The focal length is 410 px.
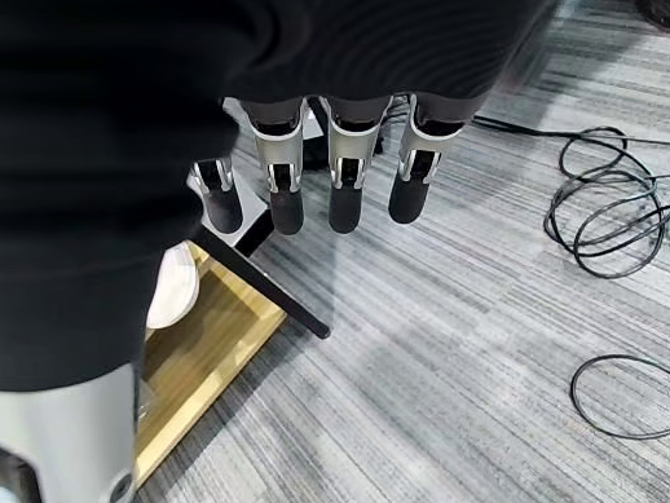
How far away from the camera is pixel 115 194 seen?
0.165 feet

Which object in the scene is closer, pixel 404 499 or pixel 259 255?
pixel 404 499

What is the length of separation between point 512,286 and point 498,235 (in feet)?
0.32

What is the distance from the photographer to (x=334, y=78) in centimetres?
7.9

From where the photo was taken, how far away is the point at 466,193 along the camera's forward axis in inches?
31.32

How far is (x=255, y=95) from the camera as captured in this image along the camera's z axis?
85mm

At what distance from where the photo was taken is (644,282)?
0.61 meters

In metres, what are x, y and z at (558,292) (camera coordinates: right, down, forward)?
(0.336, 0.065, 0.643)

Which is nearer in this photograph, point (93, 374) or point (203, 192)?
point (93, 374)

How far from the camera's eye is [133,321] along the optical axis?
5.9 centimetres

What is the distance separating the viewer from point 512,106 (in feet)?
2.83

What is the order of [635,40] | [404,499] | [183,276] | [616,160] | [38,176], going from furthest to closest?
[635,40] → [616,160] → [404,499] → [183,276] → [38,176]

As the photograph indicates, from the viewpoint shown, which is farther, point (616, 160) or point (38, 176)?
point (616, 160)

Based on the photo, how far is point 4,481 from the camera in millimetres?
55

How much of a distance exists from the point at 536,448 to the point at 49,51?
0.65 m

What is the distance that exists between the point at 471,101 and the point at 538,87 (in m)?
0.89

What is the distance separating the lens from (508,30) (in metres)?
0.08

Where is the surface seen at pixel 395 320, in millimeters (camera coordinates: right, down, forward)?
(103, 121, 711)

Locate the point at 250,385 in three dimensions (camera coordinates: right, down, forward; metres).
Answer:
(-0.164, 0.258, 0.747)

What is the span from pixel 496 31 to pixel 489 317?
25.08 inches

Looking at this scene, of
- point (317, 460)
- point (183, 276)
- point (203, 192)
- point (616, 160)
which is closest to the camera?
point (203, 192)

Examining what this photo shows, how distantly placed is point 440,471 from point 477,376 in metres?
0.15

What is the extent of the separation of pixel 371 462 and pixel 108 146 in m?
0.65
